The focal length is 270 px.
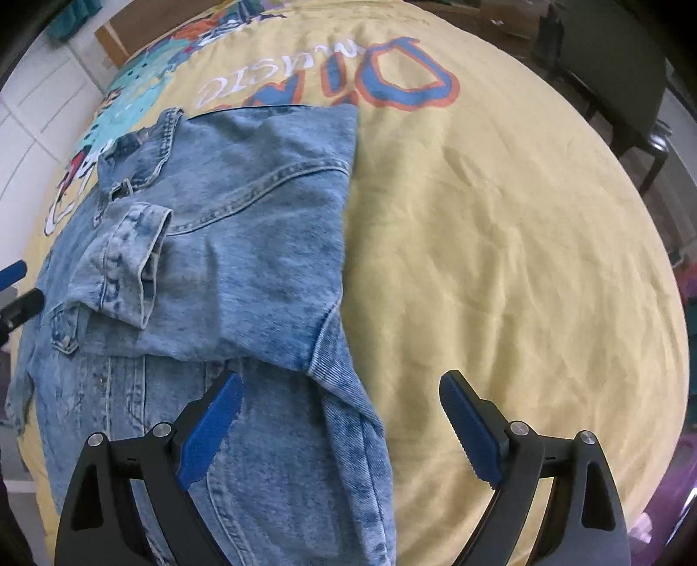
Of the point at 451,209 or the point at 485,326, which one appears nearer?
the point at 485,326

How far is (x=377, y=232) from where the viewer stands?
0.521 feet

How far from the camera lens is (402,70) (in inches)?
8.78

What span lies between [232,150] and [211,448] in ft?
0.78

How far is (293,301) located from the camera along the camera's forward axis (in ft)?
0.47

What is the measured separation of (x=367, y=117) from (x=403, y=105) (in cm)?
3.8

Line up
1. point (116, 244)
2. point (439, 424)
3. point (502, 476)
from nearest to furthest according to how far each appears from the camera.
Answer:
point (502, 476), point (439, 424), point (116, 244)

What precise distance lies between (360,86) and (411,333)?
0.25 m

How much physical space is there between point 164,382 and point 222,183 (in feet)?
0.53

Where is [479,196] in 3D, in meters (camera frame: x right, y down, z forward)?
(0.093, -0.069, 0.158)

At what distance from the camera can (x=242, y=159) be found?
198mm

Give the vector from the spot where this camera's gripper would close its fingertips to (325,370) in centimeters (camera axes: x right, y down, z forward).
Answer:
(-1.0, 0.0, 0.1)

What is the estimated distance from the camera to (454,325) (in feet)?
0.46

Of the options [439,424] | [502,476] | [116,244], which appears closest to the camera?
[502,476]

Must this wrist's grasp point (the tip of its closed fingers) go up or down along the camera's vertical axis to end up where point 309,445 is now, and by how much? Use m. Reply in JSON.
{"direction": "down", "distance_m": 0.044}

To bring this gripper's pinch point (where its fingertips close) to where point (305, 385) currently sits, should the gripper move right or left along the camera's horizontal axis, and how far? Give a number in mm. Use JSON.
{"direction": "left", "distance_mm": 22}

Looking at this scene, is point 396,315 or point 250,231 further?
point 250,231

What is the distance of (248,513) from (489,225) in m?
0.24

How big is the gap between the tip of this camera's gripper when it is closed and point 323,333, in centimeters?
2.3

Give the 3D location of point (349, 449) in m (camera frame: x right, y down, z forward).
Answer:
(0.003, 0.076, 0.120)

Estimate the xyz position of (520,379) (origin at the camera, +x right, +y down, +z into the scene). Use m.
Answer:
(0.101, 0.047, 0.125)

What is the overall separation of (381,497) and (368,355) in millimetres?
79

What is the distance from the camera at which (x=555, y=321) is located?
130 millimetres

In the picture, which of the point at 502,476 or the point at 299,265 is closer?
the point at 502,476

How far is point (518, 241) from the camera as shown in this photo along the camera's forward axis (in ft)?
0.48

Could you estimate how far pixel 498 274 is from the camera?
0.469ft

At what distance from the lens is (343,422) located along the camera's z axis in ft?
0.41
